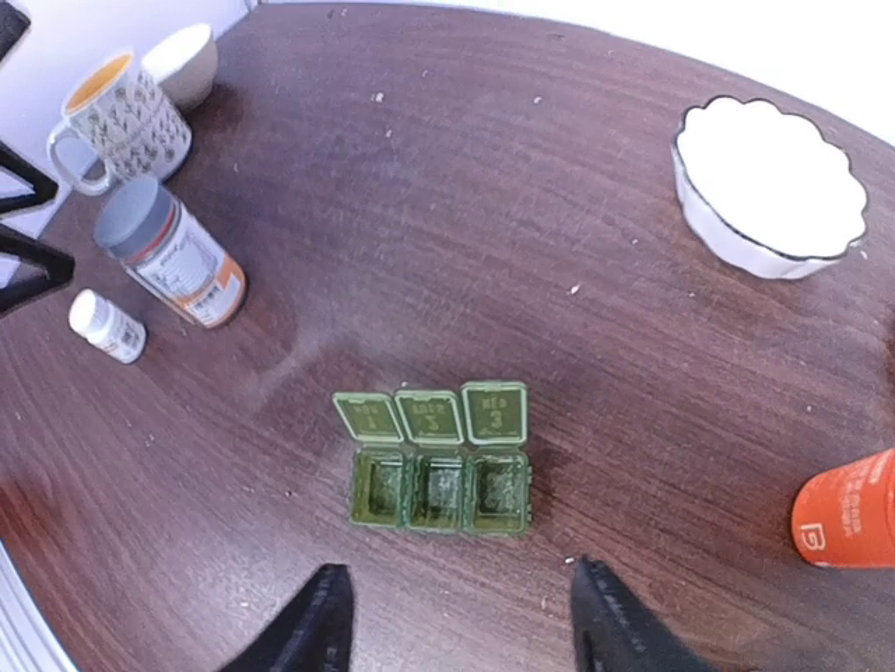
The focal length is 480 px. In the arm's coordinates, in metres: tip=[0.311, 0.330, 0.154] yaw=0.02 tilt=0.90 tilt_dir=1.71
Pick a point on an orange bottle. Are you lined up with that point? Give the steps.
Orange bottle: at (843, 510)
Where the gripper would land if lowered straight down: (506, 571)
Offset right in the image ≈ 0.155 m
Offset up in the image ≈ 0.003 m
Image right, in the arm's axes = (cos(yaw), sin(yaw)) = (cos(0.02), sin(0.02)) = (1.000, 0.020)
Image up, in the arm's axes = (-sin(yaw), cos(yaw)) = (-0.020, 1.000)
Move = offset right × image right + offset up × image up = 0.155 × (1.000, 0.020) + 0.003 × (-0.020, 1.000) = (0.155, 0.006) m
Goal = tip + move = (0.311, 0.330) + (0.155, 0.006) = (0.466, 0.336) m
Distance to move = √(0.155² + 0.006²) = 0.155 m
Lined up (within 0.02 m)? 0.155 ≥ 0.02, so no
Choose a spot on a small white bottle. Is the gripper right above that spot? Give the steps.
Small white bottle: at (109, 329)
Where the gripper would land if lowered straight down: (506, 571)
Offset right in the image ≈ -0.264 m
Offset up in the image ≈ 0.139 m
Image right, in the arm's axes = (cos(yaw), sin(yaw)) = (cos(0.02), sin(0.02)) = (1.000, 0.020)
Image up, in the arm's axes = (-sin(yaw), cos(yaw)) = (-0.020, 1.000)
Move = offset right × image right + offset up × image up = -0.264 × (1.000, 0.020) + 0.139 × (-0.020, 1.000) = (-0.267, 0.134) m
Goal = tip + move = (0.311, 0.330) + (-0.267, 0.134) = (0.044, 0.464) m
Distance to move = √((-0.267)² + 0.134²) = 0.299 m
Lined up (within 0.02 m)? 0.299 ≥ 0.02, so no
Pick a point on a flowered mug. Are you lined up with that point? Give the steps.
Flowered mug: at (119, 111)
Where the gripper would land if lowered straight down: (506, 571)
Offset right in the image ≈ -0.296 m
Offset up in the image ≈ 0.323 m
Image right, in the arm's axes = (cos(yaw), sin(yaw)) = (cos(0.02), sin(0.02)) = (1.000, 0.020)
Image up, in the arm's axes = (-sin(yaw), cos(yaw)) = (-0.020, 1.000)
Move = offset right × image right + offset up × image up = -0.296 × (1.000, 0.020) + 0.323 × (-0.020, 1.000) = (-0.302, 0.317) m
Goal = tip + move = (0.311, 0.330) + (-0.302, 0.317) = (0.009, 0.647) m
Distance to move = √((-0.302)² + 0.317²) = 0.438 m
Lined up (within 0.02 m)? 0.438 ≥ 0.02, so no
